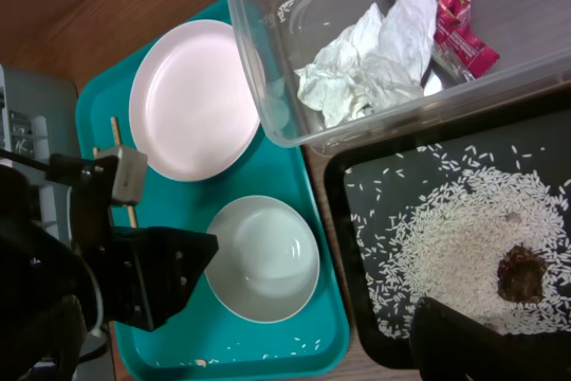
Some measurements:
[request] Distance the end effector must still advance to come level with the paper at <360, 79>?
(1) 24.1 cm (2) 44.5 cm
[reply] 1
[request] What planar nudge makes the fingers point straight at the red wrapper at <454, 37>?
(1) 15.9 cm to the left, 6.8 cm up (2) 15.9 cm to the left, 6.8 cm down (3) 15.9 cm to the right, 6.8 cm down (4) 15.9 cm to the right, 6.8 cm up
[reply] 4
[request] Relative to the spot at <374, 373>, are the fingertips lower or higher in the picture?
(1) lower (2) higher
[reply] 2
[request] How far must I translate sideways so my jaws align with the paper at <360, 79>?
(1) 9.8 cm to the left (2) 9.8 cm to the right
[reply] 2
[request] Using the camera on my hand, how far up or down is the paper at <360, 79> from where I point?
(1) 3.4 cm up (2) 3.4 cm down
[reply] 1
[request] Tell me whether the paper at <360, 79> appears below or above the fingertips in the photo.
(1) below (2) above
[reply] 2
